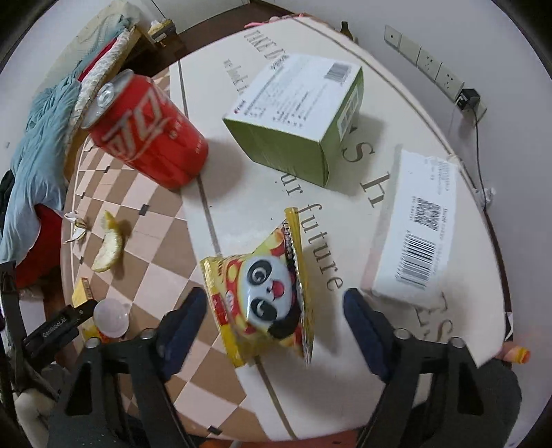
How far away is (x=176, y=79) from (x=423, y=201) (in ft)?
1.208

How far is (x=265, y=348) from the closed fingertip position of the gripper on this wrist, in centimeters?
5.1

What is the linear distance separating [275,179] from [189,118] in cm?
14.5

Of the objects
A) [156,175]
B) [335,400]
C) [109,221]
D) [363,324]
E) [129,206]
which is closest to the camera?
[363,324]

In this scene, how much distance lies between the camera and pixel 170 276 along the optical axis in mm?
174

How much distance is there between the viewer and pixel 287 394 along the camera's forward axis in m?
0.131

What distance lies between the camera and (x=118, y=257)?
0.190 m

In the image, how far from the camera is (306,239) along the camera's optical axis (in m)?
0.153

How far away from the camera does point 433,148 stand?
0.141m

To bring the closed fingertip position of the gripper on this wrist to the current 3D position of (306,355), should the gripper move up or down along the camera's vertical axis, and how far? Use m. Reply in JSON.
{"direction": "down", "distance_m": 0.030}

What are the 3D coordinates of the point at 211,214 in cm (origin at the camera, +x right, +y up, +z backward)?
(-5.3, 1.6, -17.5)

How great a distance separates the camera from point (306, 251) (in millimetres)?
151

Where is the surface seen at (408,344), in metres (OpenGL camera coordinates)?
(0.051, -0.042, -0.061)

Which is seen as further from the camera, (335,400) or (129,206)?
(129,206)

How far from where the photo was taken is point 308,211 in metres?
0.157

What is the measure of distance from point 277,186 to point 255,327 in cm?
10.8

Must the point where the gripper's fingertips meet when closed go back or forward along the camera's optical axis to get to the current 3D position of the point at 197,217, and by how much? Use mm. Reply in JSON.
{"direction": "forward", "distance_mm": 49}

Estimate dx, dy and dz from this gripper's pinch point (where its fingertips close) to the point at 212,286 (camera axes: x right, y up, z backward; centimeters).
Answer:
(-4.1, 0.3, -0.2)

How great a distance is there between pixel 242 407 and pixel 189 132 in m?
0.238

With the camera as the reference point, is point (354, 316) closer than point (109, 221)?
Yes

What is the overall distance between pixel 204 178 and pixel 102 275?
7.35 inches

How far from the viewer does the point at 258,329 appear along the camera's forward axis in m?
0.102

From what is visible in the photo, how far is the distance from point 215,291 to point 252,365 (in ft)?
0.229

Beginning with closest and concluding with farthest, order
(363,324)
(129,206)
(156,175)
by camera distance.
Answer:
1. (363,324)
2. (156,175)
3. (129,206)

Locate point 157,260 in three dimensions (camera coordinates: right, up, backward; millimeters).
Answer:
(-111, -25, -181)

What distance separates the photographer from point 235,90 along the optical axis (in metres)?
0.206

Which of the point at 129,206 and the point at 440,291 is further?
the point at 129,206
